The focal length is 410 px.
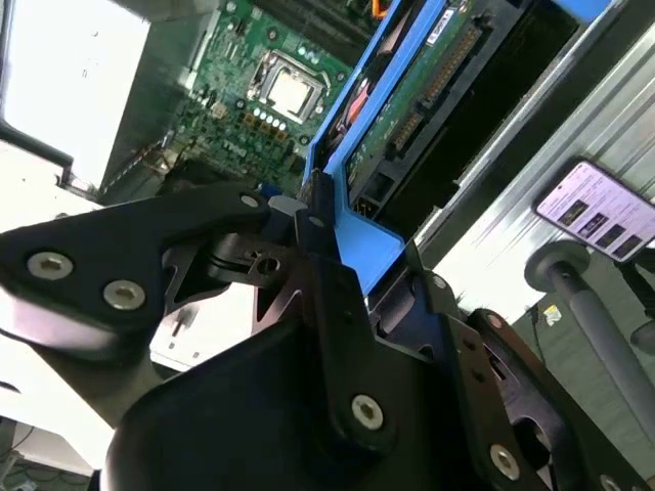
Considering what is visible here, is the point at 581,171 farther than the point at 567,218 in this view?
No

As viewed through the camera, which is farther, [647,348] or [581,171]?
[647,348]

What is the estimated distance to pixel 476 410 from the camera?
76 millimetres

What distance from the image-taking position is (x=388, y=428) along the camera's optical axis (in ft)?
0.211

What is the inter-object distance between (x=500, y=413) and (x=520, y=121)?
0.792 feet

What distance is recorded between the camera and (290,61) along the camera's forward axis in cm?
38.9

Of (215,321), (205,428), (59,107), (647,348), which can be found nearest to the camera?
(205,428)

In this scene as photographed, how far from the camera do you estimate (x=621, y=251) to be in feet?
1.660

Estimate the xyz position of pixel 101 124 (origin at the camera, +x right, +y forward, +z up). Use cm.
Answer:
(-15.9, 28.5, 8.4)

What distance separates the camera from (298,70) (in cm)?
39.2

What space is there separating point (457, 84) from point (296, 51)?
30.9 cm

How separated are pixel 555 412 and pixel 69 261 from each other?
0.347 feet

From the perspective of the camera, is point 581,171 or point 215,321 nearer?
point 581,171

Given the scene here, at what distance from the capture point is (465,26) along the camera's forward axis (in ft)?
0.373

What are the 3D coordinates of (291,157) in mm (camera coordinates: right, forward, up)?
(-38, 444, 94)

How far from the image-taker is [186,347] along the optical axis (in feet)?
2.059

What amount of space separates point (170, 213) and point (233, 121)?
0.360m

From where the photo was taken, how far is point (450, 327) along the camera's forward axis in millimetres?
98

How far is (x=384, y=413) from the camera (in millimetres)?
66

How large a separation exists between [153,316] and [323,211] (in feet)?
0.233

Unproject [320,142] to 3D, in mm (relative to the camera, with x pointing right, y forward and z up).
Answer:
(-3, 225, 56)

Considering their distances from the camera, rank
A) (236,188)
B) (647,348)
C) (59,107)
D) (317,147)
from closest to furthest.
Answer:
(236,188) < (317,147) < (59,107) < (647,348)
